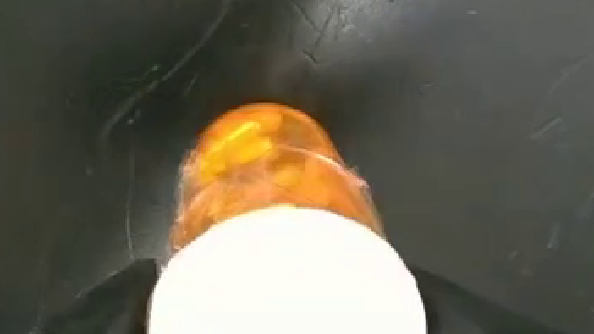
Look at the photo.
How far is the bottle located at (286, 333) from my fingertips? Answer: 27 millimetres.
